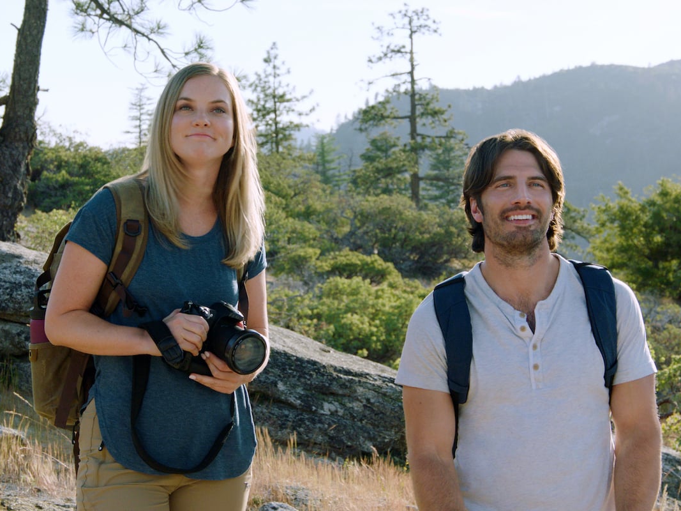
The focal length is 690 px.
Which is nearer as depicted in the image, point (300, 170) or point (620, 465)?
point (620, 465)

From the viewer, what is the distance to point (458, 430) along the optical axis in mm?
2107

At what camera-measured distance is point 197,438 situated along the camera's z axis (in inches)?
77.6

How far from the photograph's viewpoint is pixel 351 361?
5.28 metres

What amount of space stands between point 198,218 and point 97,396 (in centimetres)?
61

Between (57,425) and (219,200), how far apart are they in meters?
0.83

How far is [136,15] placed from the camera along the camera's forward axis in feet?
27.5

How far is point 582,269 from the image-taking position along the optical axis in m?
2.25

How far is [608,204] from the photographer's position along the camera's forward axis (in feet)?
60.4

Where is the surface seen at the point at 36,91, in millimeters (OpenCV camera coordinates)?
(-3470, -1877, 7864)

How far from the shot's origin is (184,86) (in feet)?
7.03

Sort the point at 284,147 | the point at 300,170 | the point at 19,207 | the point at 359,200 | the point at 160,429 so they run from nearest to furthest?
the point at 160,429 → the point at 19,207 → the point at 359,200 → the point at 300,170 → the point at 284,147

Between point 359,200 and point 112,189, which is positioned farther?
point 359,200

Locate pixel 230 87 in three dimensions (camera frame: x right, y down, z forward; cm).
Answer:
(-35, -53, 220)

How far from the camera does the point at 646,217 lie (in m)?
17.8

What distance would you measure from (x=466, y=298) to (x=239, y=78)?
23.5 ft

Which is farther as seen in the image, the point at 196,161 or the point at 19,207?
the point at 19,207

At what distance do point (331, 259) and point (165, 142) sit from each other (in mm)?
11741

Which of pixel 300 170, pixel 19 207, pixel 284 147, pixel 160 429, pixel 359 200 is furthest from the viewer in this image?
pixel 284 147

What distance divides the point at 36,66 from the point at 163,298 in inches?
271

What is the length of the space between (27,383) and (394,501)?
9.34 feet

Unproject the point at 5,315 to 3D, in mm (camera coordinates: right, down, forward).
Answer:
(-2366, 421, 4861)

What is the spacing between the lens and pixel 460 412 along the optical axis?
210cm
